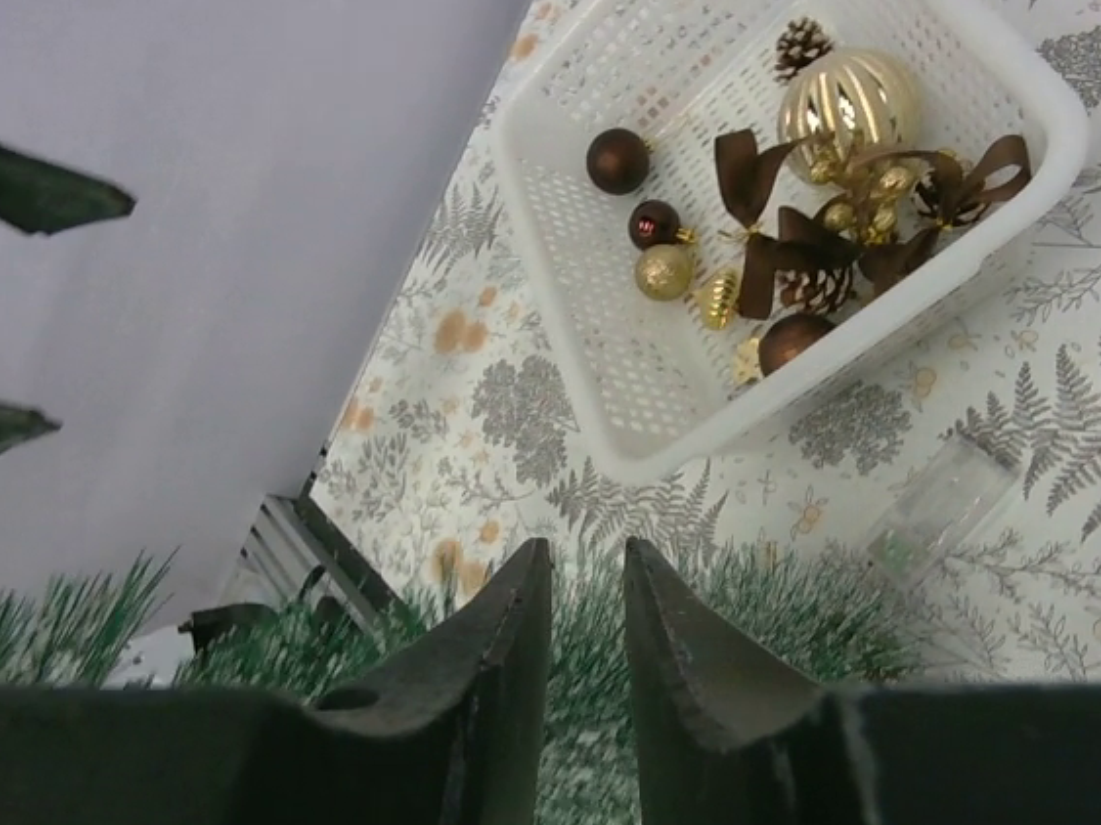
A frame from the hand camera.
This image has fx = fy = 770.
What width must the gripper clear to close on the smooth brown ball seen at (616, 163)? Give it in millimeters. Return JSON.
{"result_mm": 46}
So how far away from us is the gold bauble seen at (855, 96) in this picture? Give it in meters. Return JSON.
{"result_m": 0.393}
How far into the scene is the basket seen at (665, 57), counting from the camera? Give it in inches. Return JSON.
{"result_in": 21.8}
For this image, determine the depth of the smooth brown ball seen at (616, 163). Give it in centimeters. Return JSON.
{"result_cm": 55.5}
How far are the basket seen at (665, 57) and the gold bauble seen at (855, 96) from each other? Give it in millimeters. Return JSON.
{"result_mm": 208}
